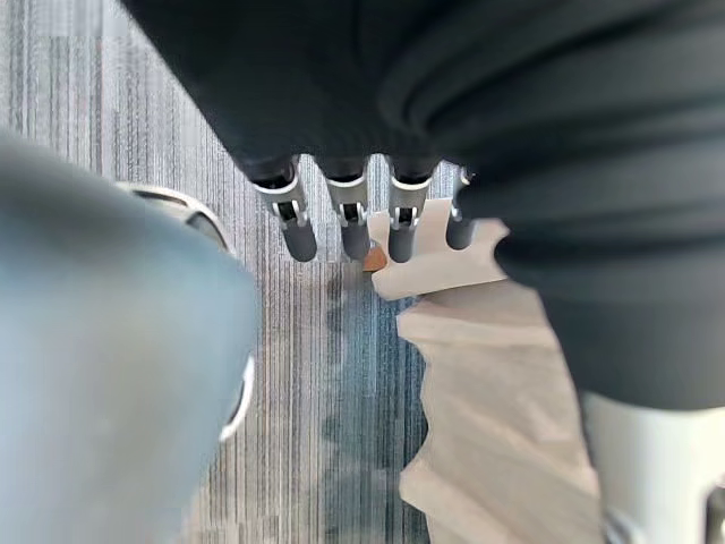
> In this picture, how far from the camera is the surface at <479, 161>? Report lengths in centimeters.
Around 6.5cm.
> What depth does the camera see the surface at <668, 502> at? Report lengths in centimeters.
That's 6.7cm.
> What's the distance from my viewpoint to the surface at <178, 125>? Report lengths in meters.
About 0.534m from the camera.
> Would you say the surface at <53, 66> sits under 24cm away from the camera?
no
